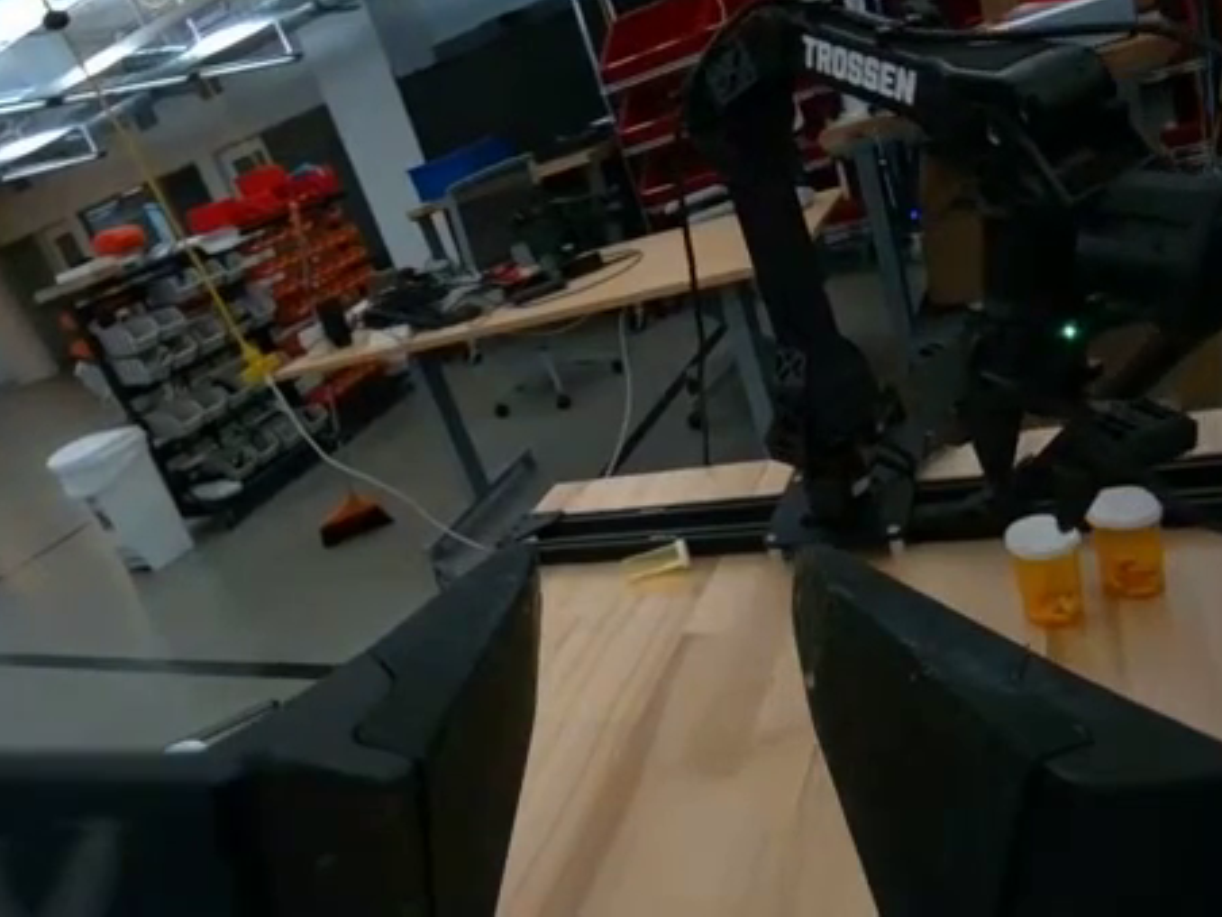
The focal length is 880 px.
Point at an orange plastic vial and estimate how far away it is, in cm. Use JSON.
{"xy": [1044, 547], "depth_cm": 59.5}
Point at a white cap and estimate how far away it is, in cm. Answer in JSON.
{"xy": [1123, 509], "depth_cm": 59.6}
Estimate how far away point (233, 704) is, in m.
2.560
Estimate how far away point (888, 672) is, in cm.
8.0
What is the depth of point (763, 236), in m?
0.671
